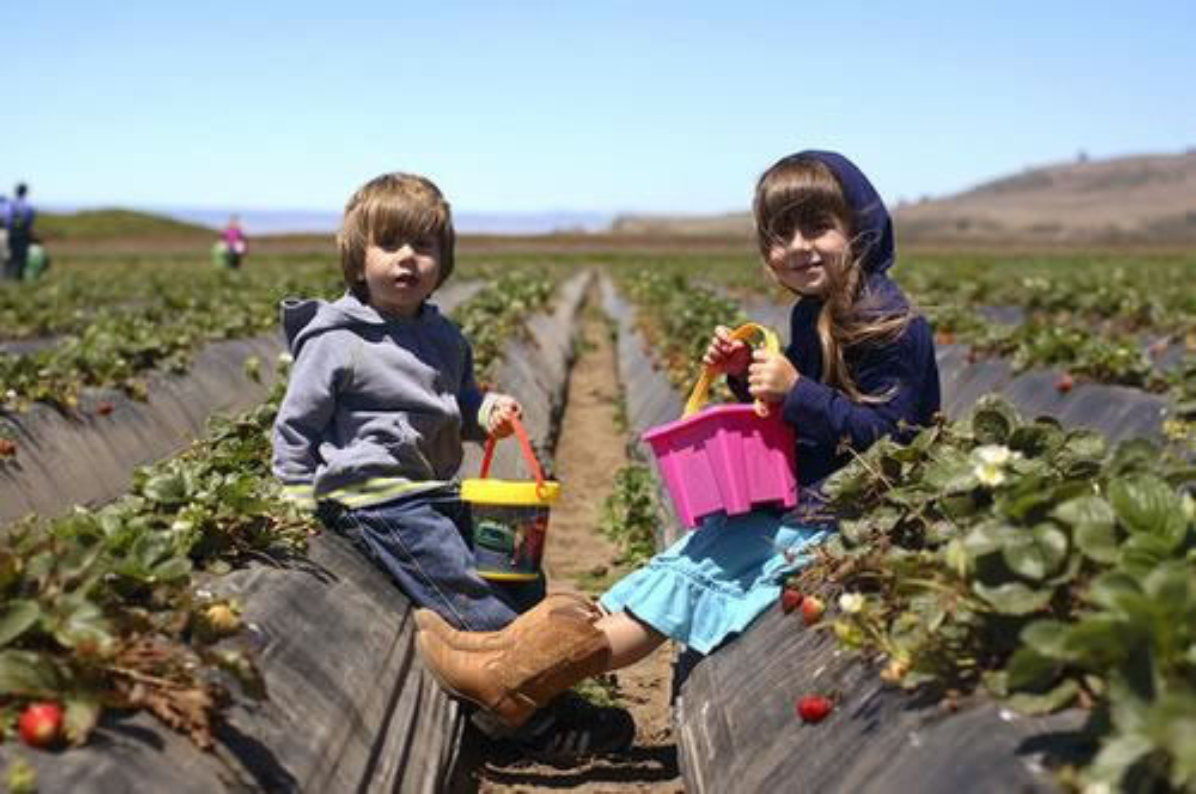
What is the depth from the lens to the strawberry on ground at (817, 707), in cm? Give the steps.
Edge pixels: (796, 708), (834, 708)
Physical span across the line of sight ≈ 8.3 cm
Span in pixels = 834 - 796 = 38 px
Focal length ≈ 1460 px
Depth = focal length × physical span / span in pixels = 1460 × 8.3 / 38 = 318.9 cm
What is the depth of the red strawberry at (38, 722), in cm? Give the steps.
Edge pixels: (17, 724), (63, 724)
Physical span across the line of sight ≈ 8.1 cm
Span in pixels = 63 - 17 = 46 px
Depth = focal length × physical span / span in pixels = 1460 × 8.1 / 46 = 257.1 cm
